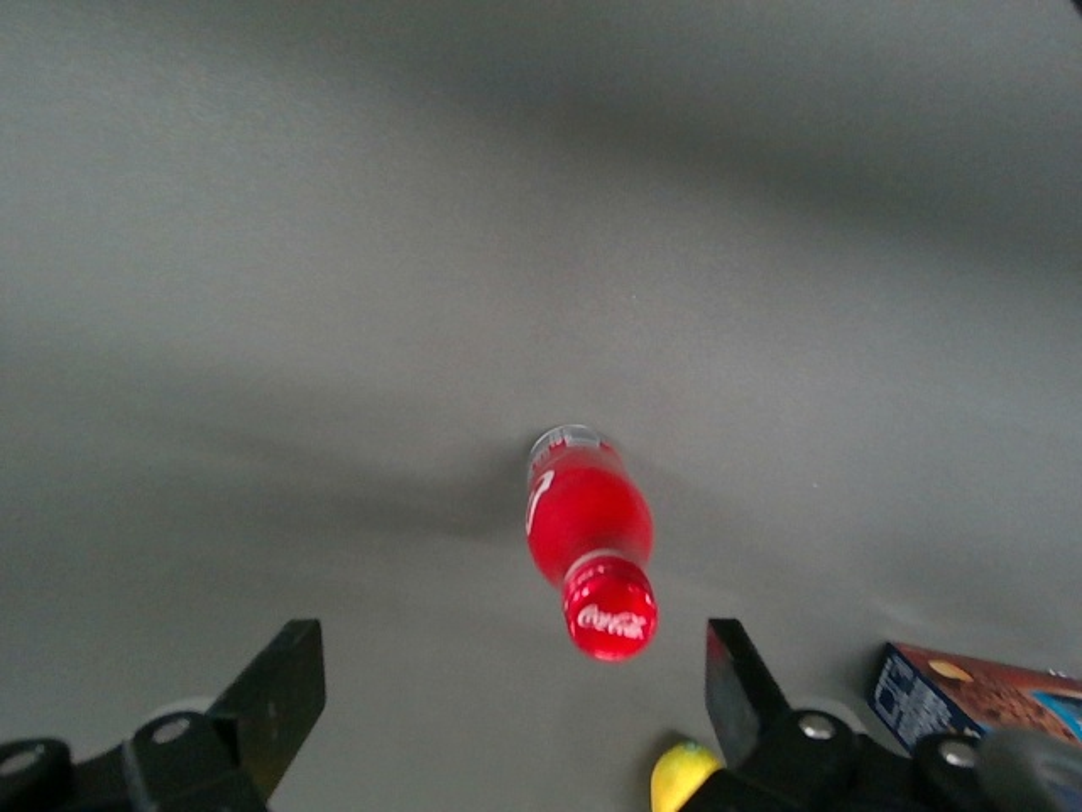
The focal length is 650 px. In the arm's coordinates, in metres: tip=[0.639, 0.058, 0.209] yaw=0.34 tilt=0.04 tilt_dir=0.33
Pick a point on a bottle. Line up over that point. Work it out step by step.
Bottle: pixel (594, 538)
Going straight down, the gripper lands at: (516, 458)
Error right in the image ≈ 0.028 m
Error up in the image ≈ 0.000 m
Image right, in the arm's axes = (cos(yaw), sin(yaw)) = (cos(0.34), sin(0.34)) = (0.943, 0.333)
Image up, in the arm's axes = (-sin(yaw), cos(yaw)) = (-0.333, 0.943)
Move = error right × image right + error up × image up = 0.028 × (0.943, 0.333) + 0.000 × (-0.333, 0.943) = (0.026, 0.009) m
Goal = tip + move = (0.639, 0.058) + (0.026, 0.009) = (0.665, 0.067) m
Length of the move = √(0.026² + 0.009²) = 0.028 m
Lined up to begin with (within 0.02 m)? 0.028 ≥ 0.02, so no
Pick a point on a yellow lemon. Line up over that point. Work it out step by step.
Yellow lemon: pixel (683, 773)
Going straight down, the gripper lands at: (516, 458)
Error right in the image ≈ 0.088 m
Error up in the image ≈ -0.182 m
Image right, in the arm's axes = (cos(yaw), sin(yaw)) = (cos(0.34), sin(0.34)) = (0.943, 0.333)
Image up, in the arm's axes = (-sin(yaw), cos(yaw)) = (-0.333, 0.943)
Move = error right × image right + error up × image up = 0.088 × (0.943, 0.333) + (-0.182) × (-0.333, 0.943) = (0.144, -0.142) m
Goal = tip + move = (0.639, 0.058) + (0.144, -0.142) = (0.783, -0.084) m
Length of the move = √(0.144² + (-0.142)²) = 0.202 m
Lined up to begin with (within 0.02 m)? 0.202 ≥ 0.02, so no
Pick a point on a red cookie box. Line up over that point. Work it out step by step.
Red cookie box: pixel (974, 697)
Going straight down, the gripper lands at: (516, 458)
Error right in the image ≈ 0.239 m
Error up in the image ≈ -0.130 m
Image right, in the arm's axes = (cos(yaw), sin(yaw)) = (cos(0.34), sin(0.34)) = (0.943, 0.333)
Image up, in the arm's axes = (-sin(yaw), cos(yaw)) = (-0.333, 0.943)
Move = error right × image right + error up × image up = 0.239 × (0.943, 0.333) + (-0.130) × (-0.333, 0.943) = (0.269, -0.043) m
Goal = tip + move = (0.639, 0.058) + (0.269, -0.043) = (0.908, 0.015) m
Length of the move = √(0.269² + (-0.043)²) = 0.272 m
Lined up to begin with (within 0.02 m)? 0.272 ≥ 0.02, so no
